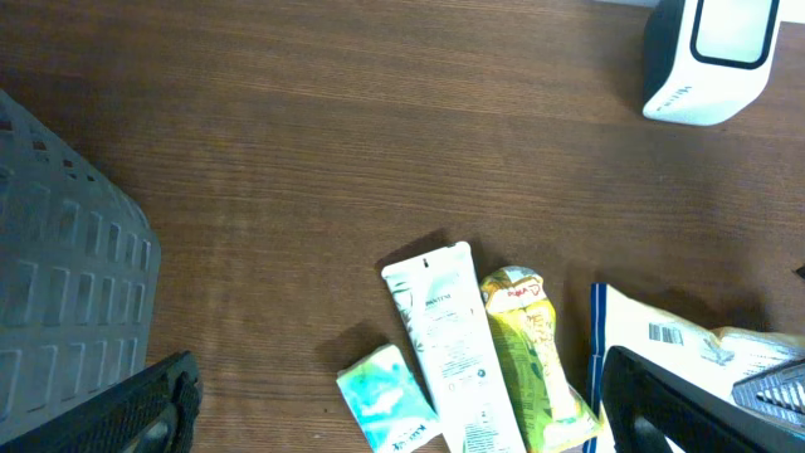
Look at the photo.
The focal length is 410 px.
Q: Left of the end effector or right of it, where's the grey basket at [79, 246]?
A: left
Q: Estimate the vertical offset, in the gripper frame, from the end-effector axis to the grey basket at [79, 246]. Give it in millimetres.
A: 31 down
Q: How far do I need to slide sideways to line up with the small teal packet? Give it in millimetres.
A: 6 to the left
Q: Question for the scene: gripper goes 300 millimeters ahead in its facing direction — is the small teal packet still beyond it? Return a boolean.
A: false
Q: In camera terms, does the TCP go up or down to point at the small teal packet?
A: down
